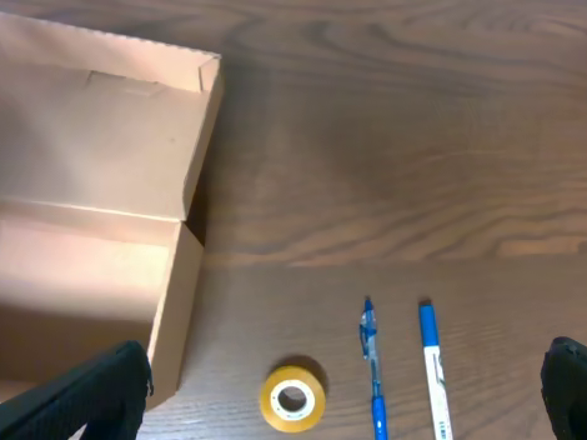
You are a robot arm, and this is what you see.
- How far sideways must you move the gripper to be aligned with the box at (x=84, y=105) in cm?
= 21.4 left
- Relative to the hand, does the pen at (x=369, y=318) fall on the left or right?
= right
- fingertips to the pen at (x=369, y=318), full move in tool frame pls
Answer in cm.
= 2.4 right, 17.6 down, 24.8 forward
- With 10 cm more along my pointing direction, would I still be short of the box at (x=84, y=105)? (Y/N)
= Y
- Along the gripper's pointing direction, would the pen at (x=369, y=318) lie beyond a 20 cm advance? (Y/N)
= Y
